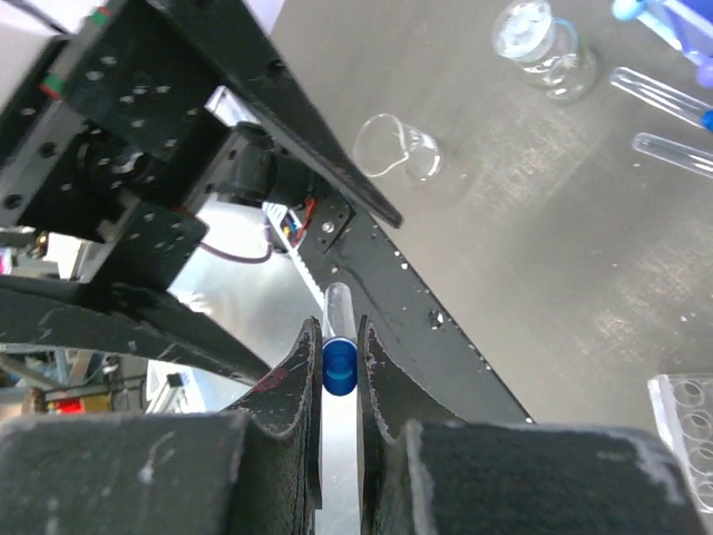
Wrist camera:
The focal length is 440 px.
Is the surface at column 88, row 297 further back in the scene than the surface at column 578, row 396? no
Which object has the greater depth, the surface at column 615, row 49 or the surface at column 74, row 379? the surface at column 74, row 379
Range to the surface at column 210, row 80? about 6.2 inches
